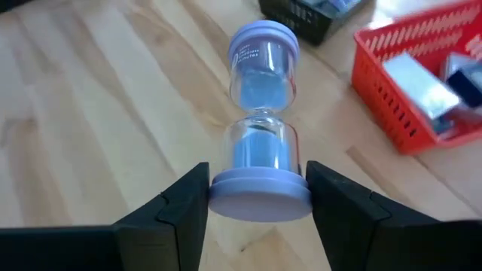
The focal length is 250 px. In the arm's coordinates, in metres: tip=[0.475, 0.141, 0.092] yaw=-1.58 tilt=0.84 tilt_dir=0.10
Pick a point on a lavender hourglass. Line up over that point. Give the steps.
Lavender hourglass: pixel (259, 123)
Going straight down, the gripper lands at: (263, 175)
Error right in the image ≈ -0.001 m
Error up in the image ≈ 0.017 m
Image right, in the arm's axes = (cos(yaw), sin(yaw)) = (cos(-1.58), sin(-1.58)) = (-0.009, -1.000)
Image up, in the arm's axes = (-sin(yaw), cos(yaw)) = (1.000, -0.009)
Move = error right · image right + error up · image up = -0.001 · (-0.009, -1.000) + 0.017 · (1.000, -0.009) = (0.017, 0.001) m
Goal = tip + move = (0.475, 0.141) + (0.017, 0.001) = (0.492, 0.142) m
Length of the move = √(0.017² + 0.001²) = 0.017 m
Lined up already (within 0.02 m)? 0.017 < 0.02, so yes
